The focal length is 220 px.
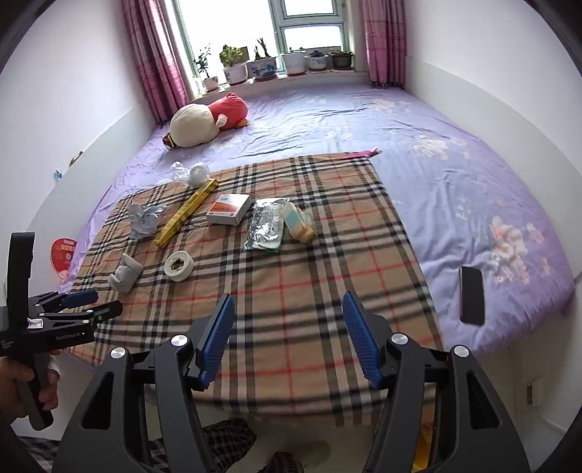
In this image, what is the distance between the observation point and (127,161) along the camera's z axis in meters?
1.17

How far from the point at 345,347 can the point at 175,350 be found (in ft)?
0.50

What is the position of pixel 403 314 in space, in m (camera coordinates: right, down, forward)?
(0.107, 0.071, 0.184)

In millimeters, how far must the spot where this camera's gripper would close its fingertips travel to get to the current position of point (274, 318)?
87

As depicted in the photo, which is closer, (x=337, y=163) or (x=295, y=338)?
(x=295, y=338)

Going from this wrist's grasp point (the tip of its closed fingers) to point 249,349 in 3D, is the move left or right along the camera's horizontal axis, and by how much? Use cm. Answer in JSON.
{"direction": "left", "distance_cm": 3.9}

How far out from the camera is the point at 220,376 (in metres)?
0.17

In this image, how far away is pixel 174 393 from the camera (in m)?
0.04

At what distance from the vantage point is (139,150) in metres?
1.29

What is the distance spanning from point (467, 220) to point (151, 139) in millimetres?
1977

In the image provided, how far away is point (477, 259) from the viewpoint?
0.46m

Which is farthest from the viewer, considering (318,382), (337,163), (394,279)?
(337,163)

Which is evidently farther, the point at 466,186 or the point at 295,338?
the point at 466,186

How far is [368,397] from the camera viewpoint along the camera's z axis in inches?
5.58

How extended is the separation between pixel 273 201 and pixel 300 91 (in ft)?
5.33

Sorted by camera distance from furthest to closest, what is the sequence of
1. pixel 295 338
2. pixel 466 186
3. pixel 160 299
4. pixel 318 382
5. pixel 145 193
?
pixel 466 186 → pixel 145 193 → pixel 160 299 → pixel 295 338 → pixel 318 382

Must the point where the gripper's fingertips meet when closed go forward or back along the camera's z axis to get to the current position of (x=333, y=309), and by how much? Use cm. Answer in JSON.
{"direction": "forward", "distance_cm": 7.3}

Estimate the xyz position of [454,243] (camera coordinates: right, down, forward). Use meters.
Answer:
(0.459, 0.011, 0.504)

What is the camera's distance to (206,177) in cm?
38.0

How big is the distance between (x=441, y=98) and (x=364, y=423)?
1.65m

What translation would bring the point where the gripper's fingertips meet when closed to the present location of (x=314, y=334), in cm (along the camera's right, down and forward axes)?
(2.1, 4.9, 6.0)

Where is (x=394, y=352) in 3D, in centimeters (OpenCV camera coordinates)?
(3.7, 4.0, 6.6)

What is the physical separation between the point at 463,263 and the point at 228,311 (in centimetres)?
61.1

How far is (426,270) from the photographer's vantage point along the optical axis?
1.551 feet

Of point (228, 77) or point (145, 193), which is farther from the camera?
point (228, 77)

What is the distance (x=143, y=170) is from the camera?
3.564 ft
